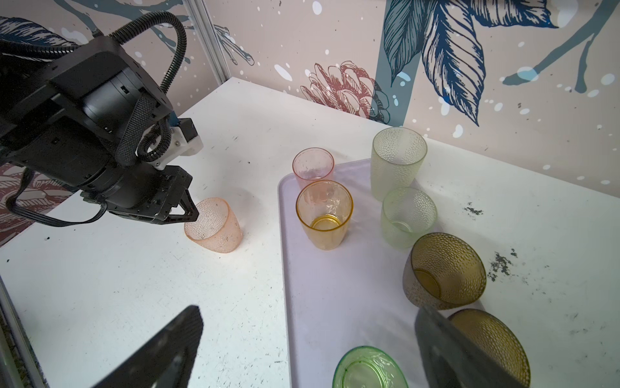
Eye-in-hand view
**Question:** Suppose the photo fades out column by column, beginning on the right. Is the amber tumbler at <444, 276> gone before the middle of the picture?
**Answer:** yes

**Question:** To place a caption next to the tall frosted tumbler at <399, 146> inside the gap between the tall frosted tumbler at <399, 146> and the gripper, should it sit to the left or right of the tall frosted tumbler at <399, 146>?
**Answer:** left

